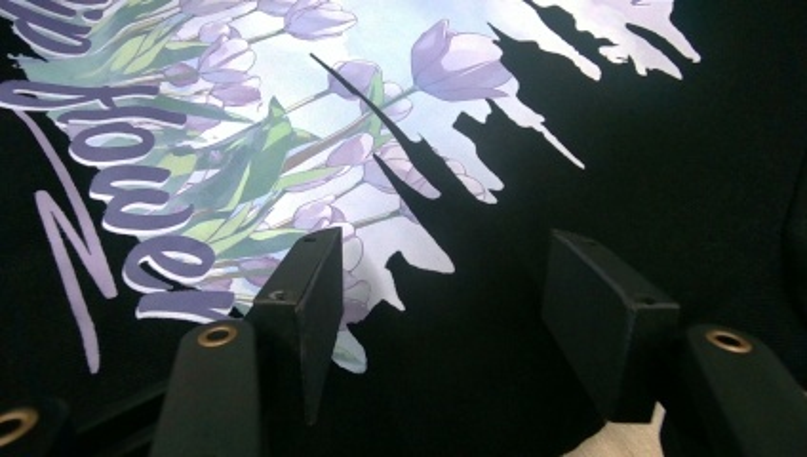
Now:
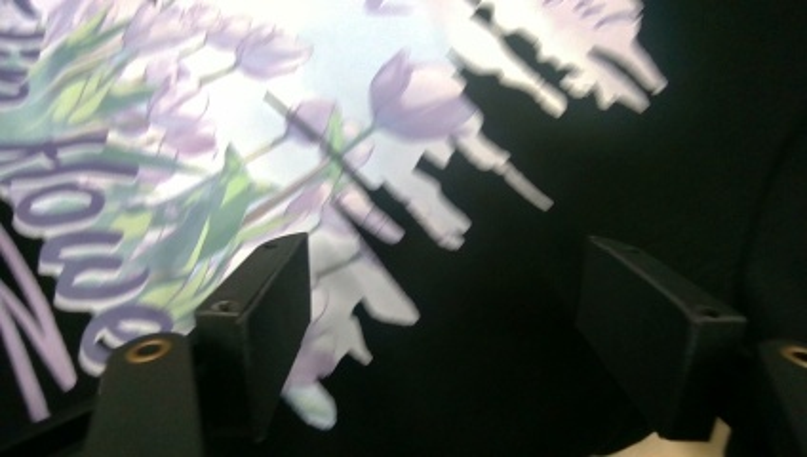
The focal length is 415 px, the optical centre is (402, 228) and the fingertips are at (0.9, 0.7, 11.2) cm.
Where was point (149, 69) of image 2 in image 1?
[203, 29]
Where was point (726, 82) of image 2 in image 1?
[760, 58]
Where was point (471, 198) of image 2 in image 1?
[507, 156]
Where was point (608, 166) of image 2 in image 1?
[641, 132]
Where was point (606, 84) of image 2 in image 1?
[639, 58]
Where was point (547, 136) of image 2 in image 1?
[581, 102]
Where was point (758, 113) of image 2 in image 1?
[795, 86]
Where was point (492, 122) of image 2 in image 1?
[527, 88]
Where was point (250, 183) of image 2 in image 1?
[291, 132]
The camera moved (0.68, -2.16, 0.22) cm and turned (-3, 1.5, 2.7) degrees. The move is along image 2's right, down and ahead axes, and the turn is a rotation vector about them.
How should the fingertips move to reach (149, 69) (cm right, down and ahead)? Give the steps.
Same point in image 1: (203, 29)
Lens distortion: small
Corrected for the turn = (203, 29) rotated by (3, -1.5, -2.7) degrees = (174, 9)
Parallax in y = 9 - 69 = -60 px
Pixels from centre = 9 - 228 = -219 px
Depth = (focal length * move down - pixels from centre * move ahead) / parallax = (415 * (-2.16) - (-219) * 0.22) / (-60) = (-896.4 - (-48.18)) / (-60) = -848.22 / (-60) = 14.1 cm
Right of the camera = (x - centre x) * depth / focal length = (149 - 402) * 14.1 / 415 = -8.6 cm
Down from the camera = (y - centre y) * depth / focal length = (69 - 228) * 14.1 / 415 = -5.4 cm
From the fingertips = (right, down, depth) - fingertips = (-8.6, -5.4, 14.1) - (0.9, 0.7, 11.2) = (-9.5, -6.1, 2.9) cm
Between the fingers? no
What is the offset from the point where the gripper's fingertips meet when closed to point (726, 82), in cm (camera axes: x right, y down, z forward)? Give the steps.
Same point in image 1: (760, 58)
Lens distortion: small
Corrected for the turn = (760, 58) rotated by (3, -1.5, -2.7) degrees = (741, 19)
Parallax in y = 19 - 82 = -63 px
Pixels from centre = 19 - 228 = -209 px
Depth = (focal length * move down - pixels from centre * move ahead) / parallax = (415 * (-2.16) - (-209) * 0.22) / (-63) = (-896.4 - (-45.98)) / (-63) = -850.42 / (-63) = 13.5 cm
Right of the camera = (x - centre x) * depth / focal length = (726 - 402) * 13.5 / 415 = 10.5 cm
Down from the camera = (y - centre y) * depth / focal length = (82 - 228) * 13.5 / 415 = -4.7 cm
From the fingertips = (right, down, depth) - fingertips = (10.5, -4.7, 13.5) - (0.9, 0.7, 11.2) = (9.6, -5.4, 2.3) cm
Between the fingers? no
